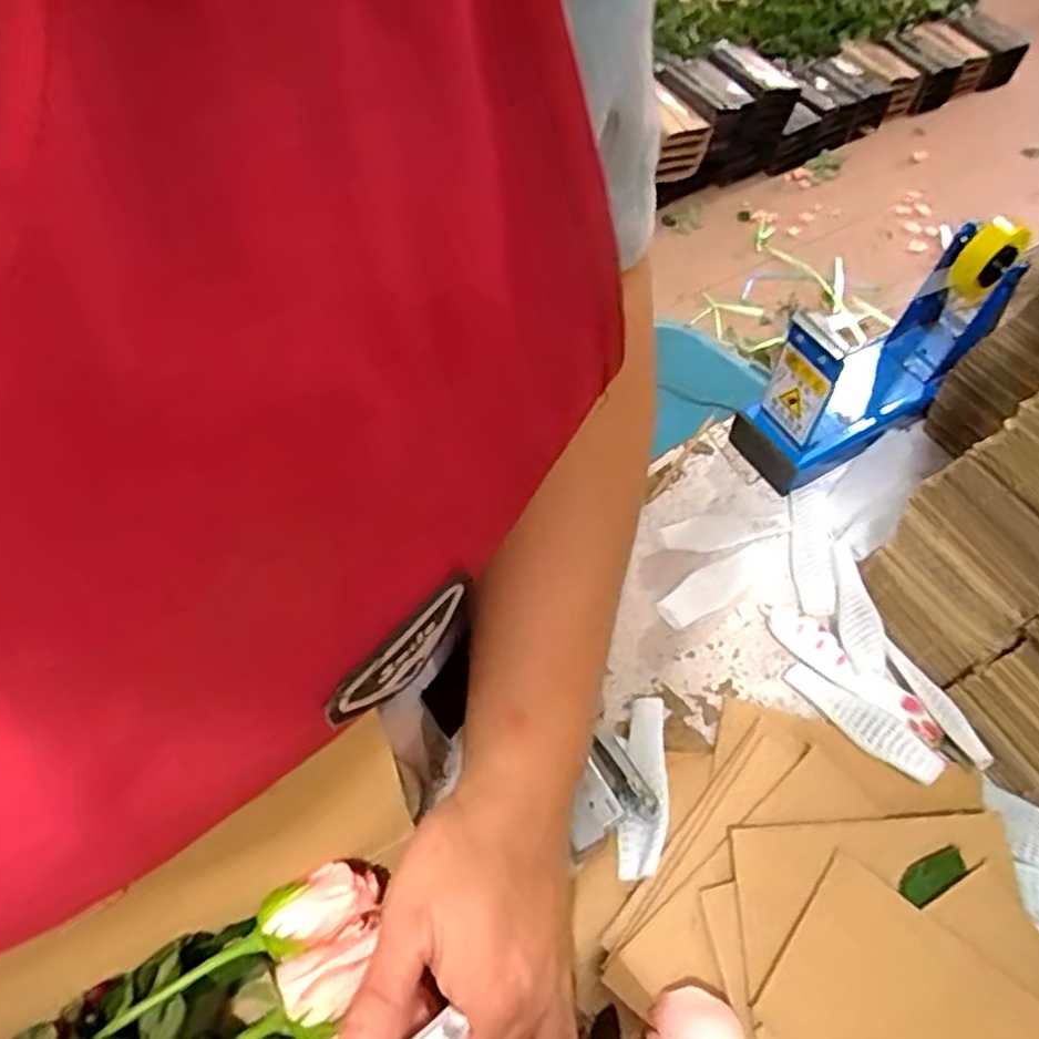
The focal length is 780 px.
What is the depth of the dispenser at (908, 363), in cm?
52.2
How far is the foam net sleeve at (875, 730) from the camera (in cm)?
42.4
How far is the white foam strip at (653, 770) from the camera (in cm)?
40.5
